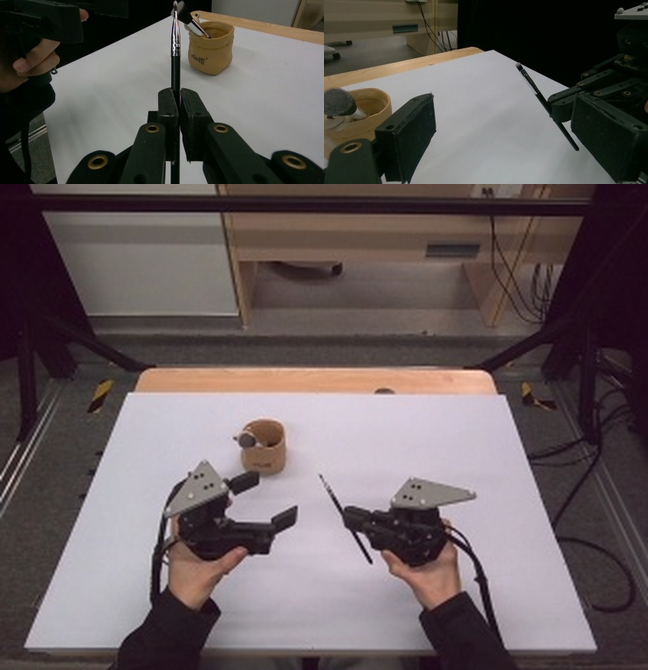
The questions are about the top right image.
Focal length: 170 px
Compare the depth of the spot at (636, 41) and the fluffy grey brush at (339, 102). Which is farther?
the spot at (636, 41)

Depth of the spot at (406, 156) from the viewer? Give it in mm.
about 68 mm

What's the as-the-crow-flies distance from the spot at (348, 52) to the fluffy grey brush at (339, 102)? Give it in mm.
about 2004 mm

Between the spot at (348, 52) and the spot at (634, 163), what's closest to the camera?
the spot at (634, 163)

